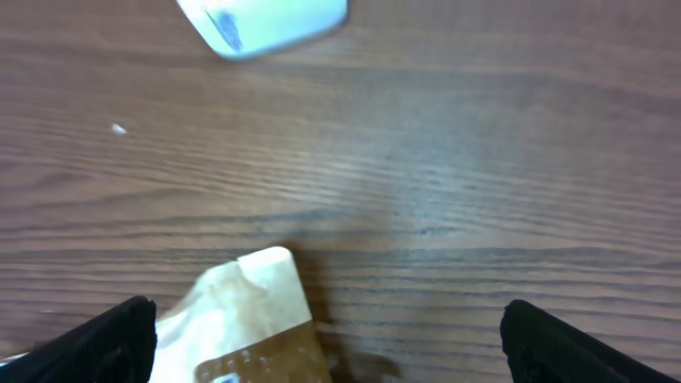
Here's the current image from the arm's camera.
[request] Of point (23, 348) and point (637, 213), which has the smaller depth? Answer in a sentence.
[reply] Point (637, 213) is in front.
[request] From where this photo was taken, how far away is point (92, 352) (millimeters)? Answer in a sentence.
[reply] It's 68 mm away.
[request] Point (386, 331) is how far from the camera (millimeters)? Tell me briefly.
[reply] Approximately 207 mm.
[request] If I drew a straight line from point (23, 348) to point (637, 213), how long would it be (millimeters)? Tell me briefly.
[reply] 398 mm
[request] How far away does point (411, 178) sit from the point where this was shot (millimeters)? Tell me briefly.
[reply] 215 mm from the camera.
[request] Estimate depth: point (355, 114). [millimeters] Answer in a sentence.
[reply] Its depth is about 222 mm.
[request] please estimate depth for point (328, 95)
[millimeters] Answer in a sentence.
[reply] I'd say 225 mm.
